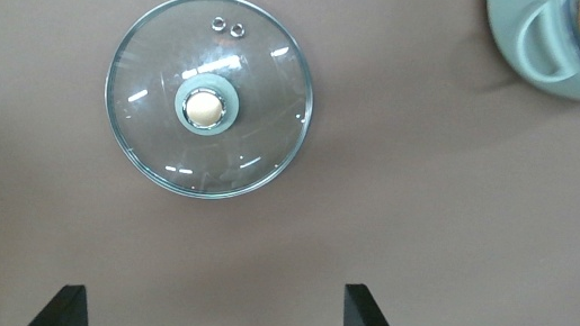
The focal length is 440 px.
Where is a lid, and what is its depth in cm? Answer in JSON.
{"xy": [210, 97], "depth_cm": 45.3}
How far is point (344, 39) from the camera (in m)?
0.49
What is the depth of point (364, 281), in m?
0.57
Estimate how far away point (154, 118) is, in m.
0.52
